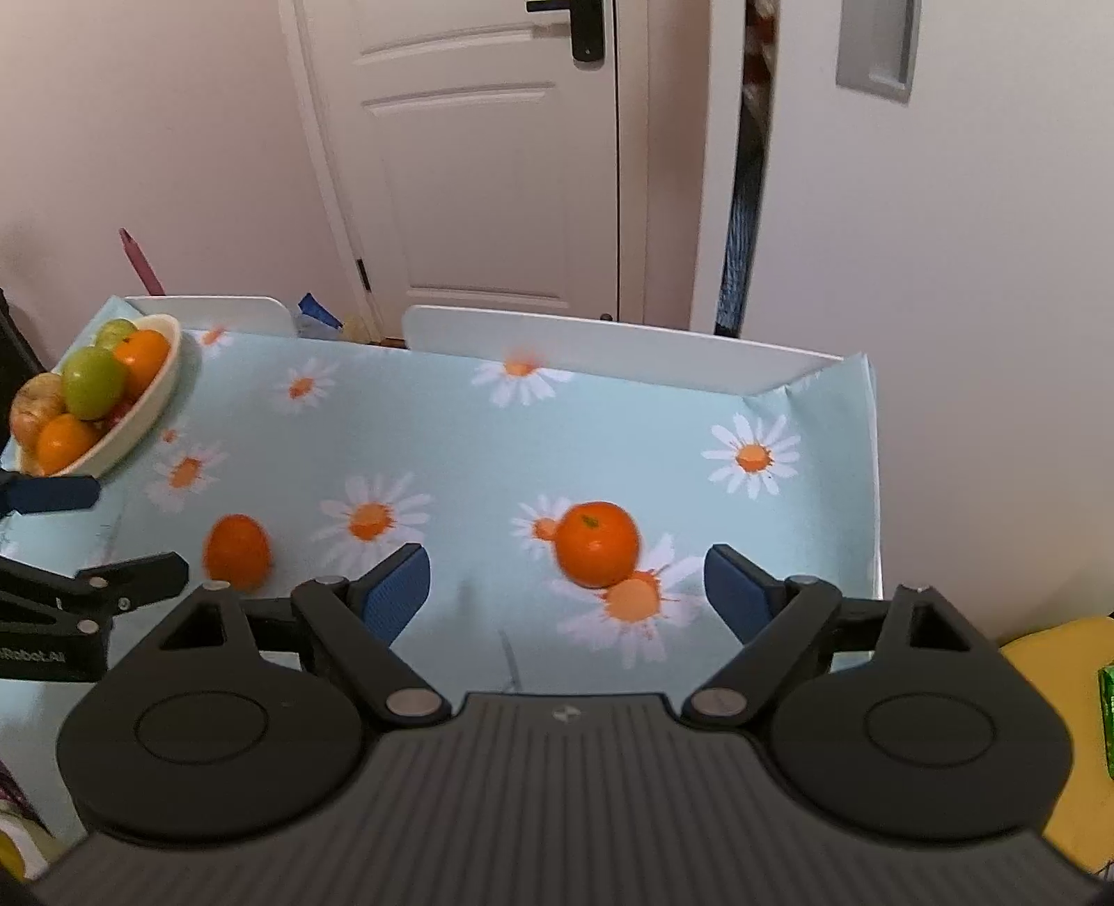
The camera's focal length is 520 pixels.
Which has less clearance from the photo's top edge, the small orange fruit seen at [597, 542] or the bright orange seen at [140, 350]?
The bright orange
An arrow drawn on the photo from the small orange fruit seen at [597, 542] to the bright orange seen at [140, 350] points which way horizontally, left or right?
Left
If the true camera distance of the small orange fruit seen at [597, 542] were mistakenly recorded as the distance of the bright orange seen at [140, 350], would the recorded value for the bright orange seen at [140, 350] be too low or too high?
Too low
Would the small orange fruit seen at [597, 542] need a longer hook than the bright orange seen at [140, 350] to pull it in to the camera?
No
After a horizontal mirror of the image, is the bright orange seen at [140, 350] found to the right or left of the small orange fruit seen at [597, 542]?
Right
